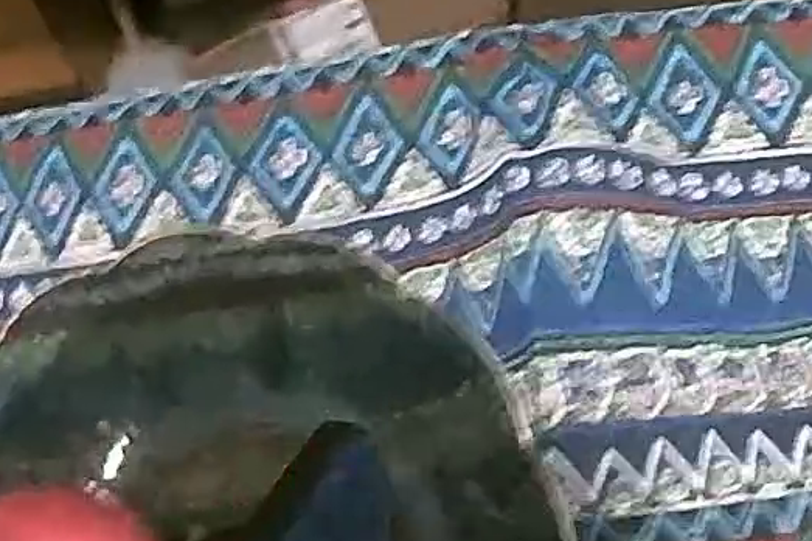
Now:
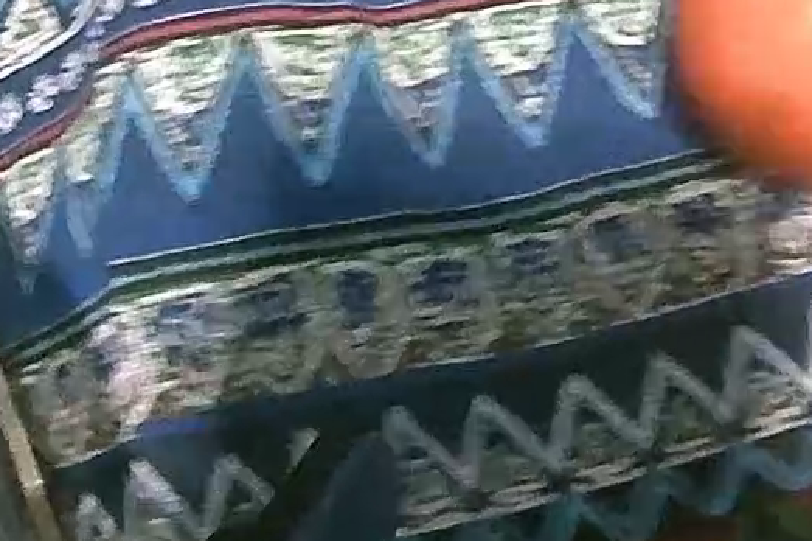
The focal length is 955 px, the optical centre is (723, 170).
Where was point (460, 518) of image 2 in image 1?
[742, 497]
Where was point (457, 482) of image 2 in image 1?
[741, 477]
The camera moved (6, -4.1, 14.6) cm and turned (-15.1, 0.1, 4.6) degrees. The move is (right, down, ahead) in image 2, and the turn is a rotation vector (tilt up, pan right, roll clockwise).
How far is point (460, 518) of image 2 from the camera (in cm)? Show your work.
In image 1: (742, 497)
Lens distortion: too large to triangulate
Estimated depth ≈ 16.5 cm
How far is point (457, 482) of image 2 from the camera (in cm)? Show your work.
In image 1: (741, 477)
Lens distortion: too large to triangulate
Estimated depth ≈ 16.7 cm
